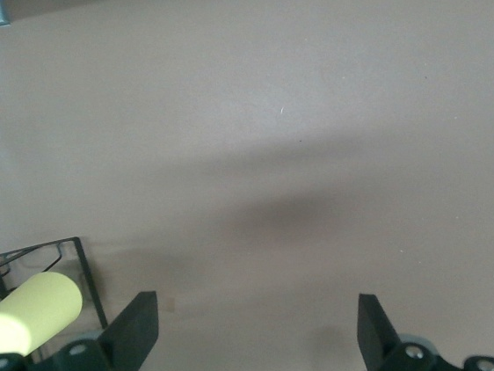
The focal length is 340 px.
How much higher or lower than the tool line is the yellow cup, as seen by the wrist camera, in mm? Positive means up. -115
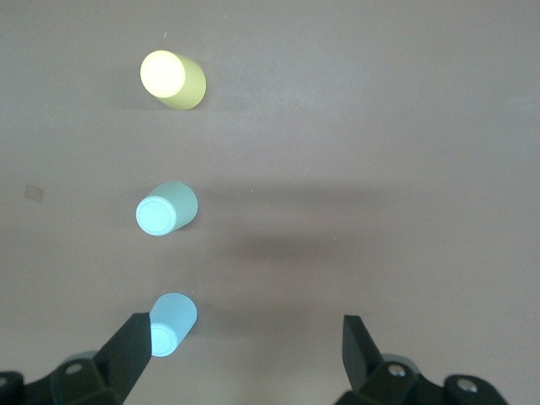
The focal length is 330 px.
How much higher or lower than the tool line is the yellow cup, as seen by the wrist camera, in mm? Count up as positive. 190
